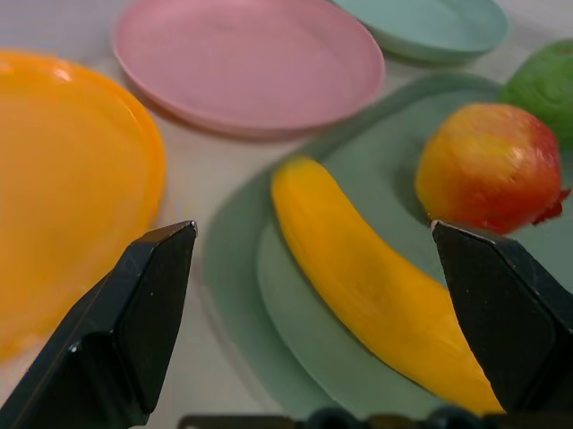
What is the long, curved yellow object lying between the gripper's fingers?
A banana, possibly a toy
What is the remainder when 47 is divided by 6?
The remainder is 5.
What's the additional depth of the spot at pixel (88, 240) compared with the spot at pixel (238, 394)? Use m.
The spot at pixel (88, 240) is farther by 0.028 m.
Which sits in front relative to the camera, the spot at pixel (80, 311) or the banana located at (376, 278)?
The spot at pixel (80, 311).
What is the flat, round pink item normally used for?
Serving food
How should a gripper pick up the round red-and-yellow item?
Close the fingers gently around its widest part so that it doesn't roll away.
Tell me if the spot at pixel (176, 194) is nearer to the camera than 0.4 m. (Y/N)
Y.
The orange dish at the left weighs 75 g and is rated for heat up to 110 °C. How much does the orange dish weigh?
The orange dish weighs 75 g.
